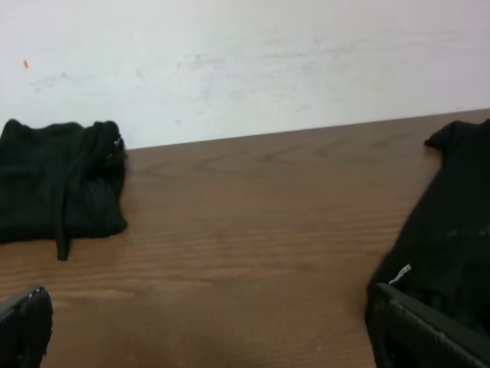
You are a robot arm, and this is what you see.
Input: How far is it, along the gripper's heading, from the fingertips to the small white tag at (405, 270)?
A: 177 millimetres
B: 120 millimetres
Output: A
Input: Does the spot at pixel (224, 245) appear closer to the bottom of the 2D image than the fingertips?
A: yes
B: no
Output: B
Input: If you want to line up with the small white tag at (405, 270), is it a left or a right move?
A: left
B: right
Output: B
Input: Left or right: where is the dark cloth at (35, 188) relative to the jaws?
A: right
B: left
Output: B
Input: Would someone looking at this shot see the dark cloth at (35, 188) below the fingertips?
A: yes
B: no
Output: B
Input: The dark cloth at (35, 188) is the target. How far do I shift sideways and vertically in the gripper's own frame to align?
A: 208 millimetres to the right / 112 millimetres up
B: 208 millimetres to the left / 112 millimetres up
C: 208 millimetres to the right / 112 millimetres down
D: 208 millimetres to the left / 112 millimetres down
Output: D
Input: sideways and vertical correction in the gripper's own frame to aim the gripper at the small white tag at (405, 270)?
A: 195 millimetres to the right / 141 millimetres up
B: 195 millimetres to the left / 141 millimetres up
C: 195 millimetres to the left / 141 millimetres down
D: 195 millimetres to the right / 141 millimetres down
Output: D
